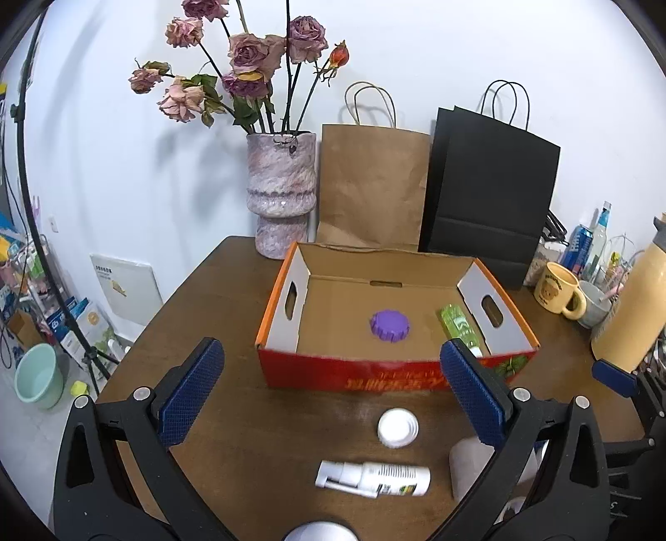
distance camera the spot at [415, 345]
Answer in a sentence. Measured from the camera, the spot at [415, 345] is 322 mm away.
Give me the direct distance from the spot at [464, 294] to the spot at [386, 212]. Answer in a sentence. A straight line from the spot at [464, 294] to the spot at [386, 212] would be 208 mm long.
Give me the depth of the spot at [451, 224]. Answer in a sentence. The camera is separated from the spot at [451, 224] by 415 mm.
